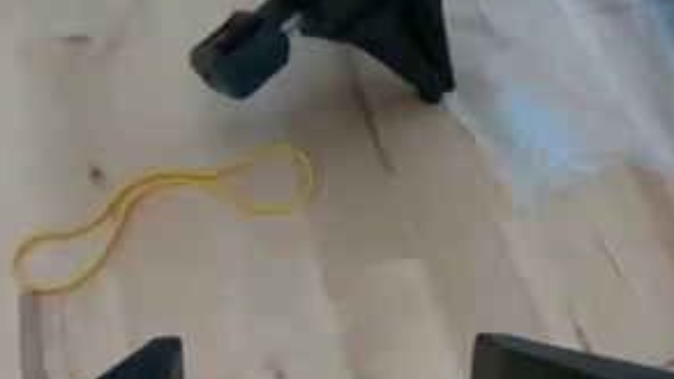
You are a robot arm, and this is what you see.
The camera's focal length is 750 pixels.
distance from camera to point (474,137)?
About 15.2 inches.
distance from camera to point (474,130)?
About 15.3 inches.
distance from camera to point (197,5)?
About 16.7 inches.
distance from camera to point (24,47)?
About 15.5 inches.
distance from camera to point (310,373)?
About 11.9 inches.
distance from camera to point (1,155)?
About 13.8 inches.
